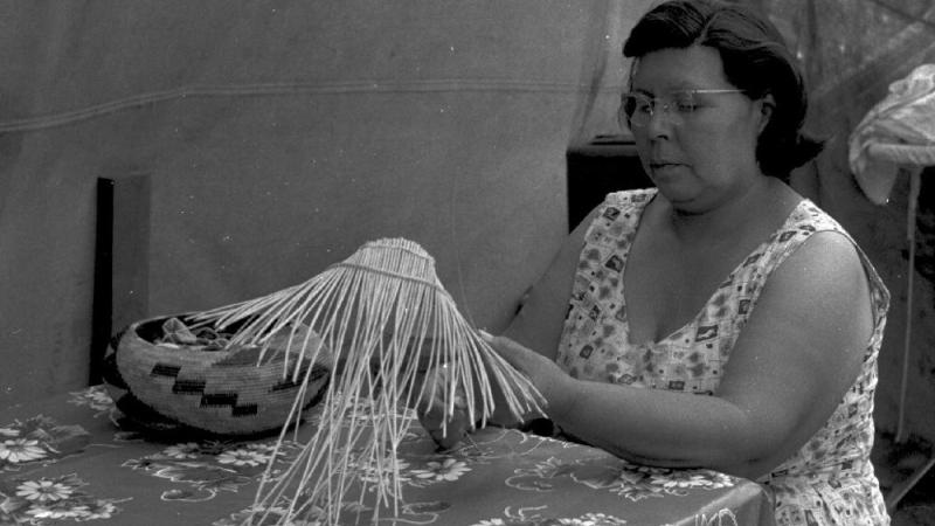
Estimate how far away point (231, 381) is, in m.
2.413
